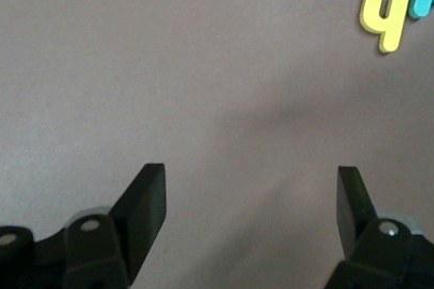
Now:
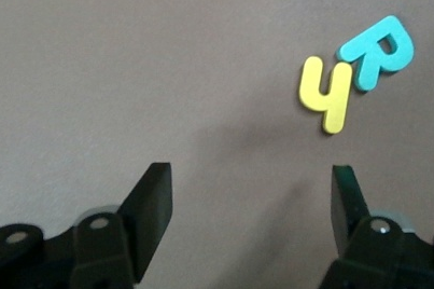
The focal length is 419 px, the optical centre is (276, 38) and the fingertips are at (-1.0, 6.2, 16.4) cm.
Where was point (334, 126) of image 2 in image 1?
[390, 45]
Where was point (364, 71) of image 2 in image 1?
[418, 0]
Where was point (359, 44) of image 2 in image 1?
out of view
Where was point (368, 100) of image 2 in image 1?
[420, 27]
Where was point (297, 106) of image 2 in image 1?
[358, 27]
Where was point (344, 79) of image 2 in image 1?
[401, 5]
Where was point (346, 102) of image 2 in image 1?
[402, 26]
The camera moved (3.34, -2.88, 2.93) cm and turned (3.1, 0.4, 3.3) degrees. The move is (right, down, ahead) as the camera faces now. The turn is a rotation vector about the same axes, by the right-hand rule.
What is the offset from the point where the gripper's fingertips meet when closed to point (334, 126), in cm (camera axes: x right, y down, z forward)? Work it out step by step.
In image 1: (390, 45)
Lens distortion: small
Corrected for the turn = (390, 45) rotated by (-3.1, -0.4, -3.3) degrees = (388, 61)
Shift in y = 61 - 126 = -65 px
Pixels from centre = 61 - 38 = 23 px
Depth = (focal length * move down - pixels from centre * move ahead) / shift = (419 * (-2.88) - 23 * 2.93) / (-65) = (-1206.72 - 67.39) / (-65) = -1274.11 / (-65) = 19.6 cm
Right of the camera = (x - centre x) * depth / focal length = (334 - 276) * 19.6 / 419 = 2.7 cm
Down from the camera = (y - centre y) * depth / focal length = (126 - 38) * 19.6 / 419 = 4.1 cm
From the fingertips = (right, down, depth) - fingertips = (2.7, 4.1, 19.6) - (-1.0, 6.2, 16.4) = (3.7, -2.1, 3.2) cm
Between the fingers? no
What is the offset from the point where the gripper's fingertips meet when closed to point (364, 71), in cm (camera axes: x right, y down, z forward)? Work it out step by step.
In image 1: (418, 0)
Lens distortion: small
Corrected for the turn = (418, 0) rotated by (-3.1, -0.4, -3.3) degrees = (412, 15)
Shift in y = 15 - 71 = -56 px
Pixels from centre = 15 - 38 = -23 px
Depth = (focal length * move down - pixels from centre * move ahead) / shift = (419 * (-2.88) - (-23) * 2.93) / (-56) = (-1206.72 - (-67.39)) / (-56) = -1139.33 / (-56) = 20.3 cm
Right of the camera = (x - centre x) * depth / focal length = (364 - 276) * 20.3 / 419 = 4.3 cm
Down from the camera = (y - centre y) * depth / focal length = (71 - 38) * 20.3 / 419 = 1.6 cm
From the fingertips = (right, down, depth) - fingertips = (4.3, 1.6, 20.3) - (-1.0, 6.2, 16.4) = (5.3, -4.6, 3.9) cm
Between the fingers? no
